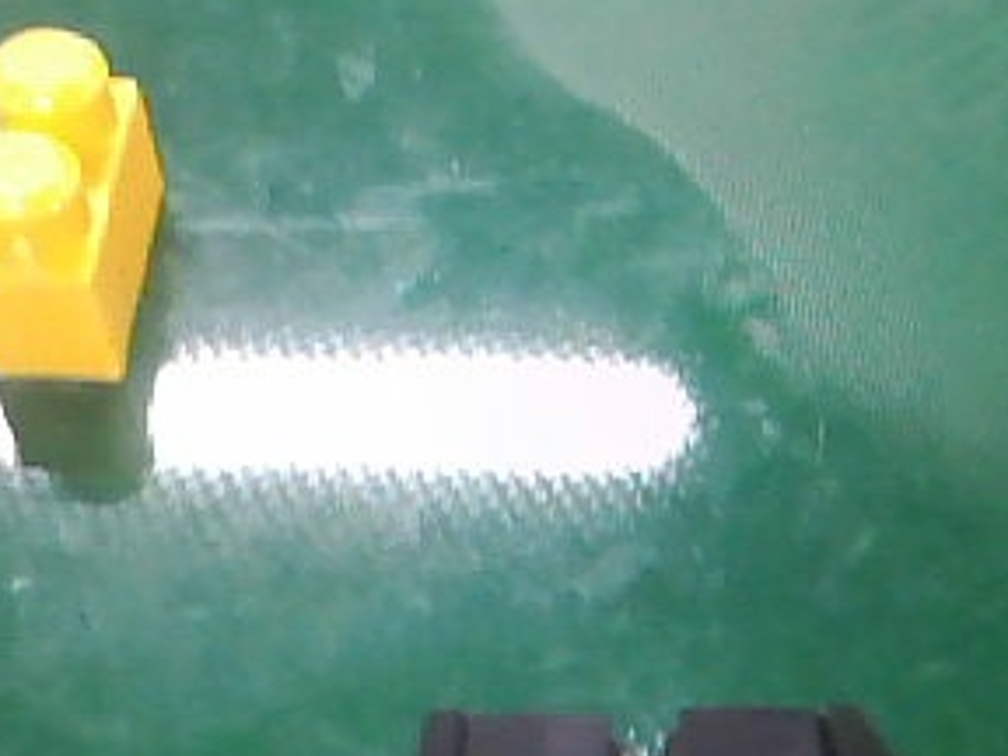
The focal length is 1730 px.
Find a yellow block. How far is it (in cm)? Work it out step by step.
Position in the image: (61, 190)
Edge pixels: (56, 29), (56, 376)
Span in the image = 376 − 29 = 347 px
Actual span ≈ 7.7 cm
Distance = focal length × actual span ÷ span in the image = 1730 × 7.7 ÷ 347 = 38.4 cm
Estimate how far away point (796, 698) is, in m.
0.365
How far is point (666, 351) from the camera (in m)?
0.414
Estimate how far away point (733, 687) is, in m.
0.366
